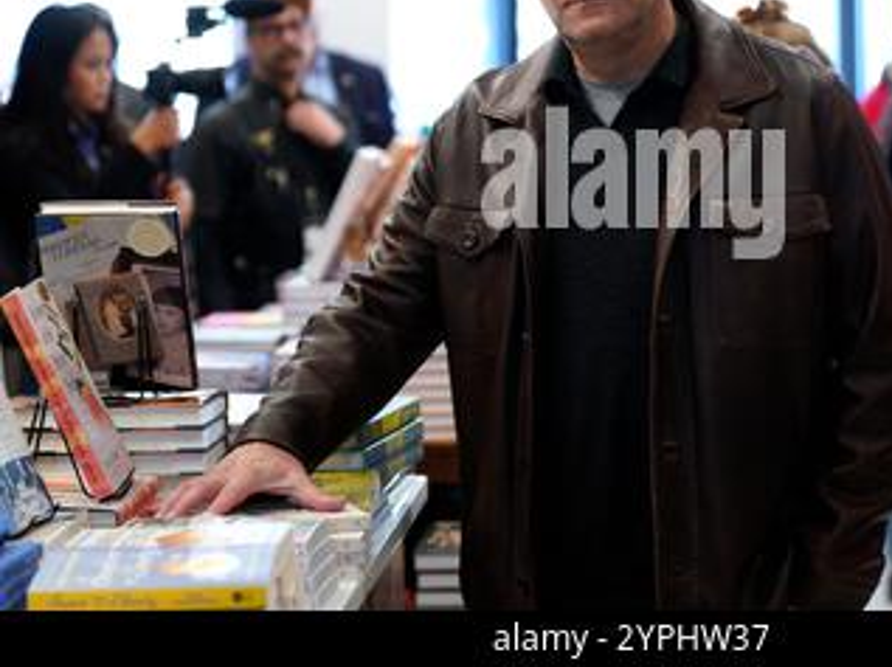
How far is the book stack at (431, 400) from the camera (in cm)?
307.0
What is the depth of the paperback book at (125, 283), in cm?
193.7
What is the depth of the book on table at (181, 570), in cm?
138.8
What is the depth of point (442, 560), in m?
3.13
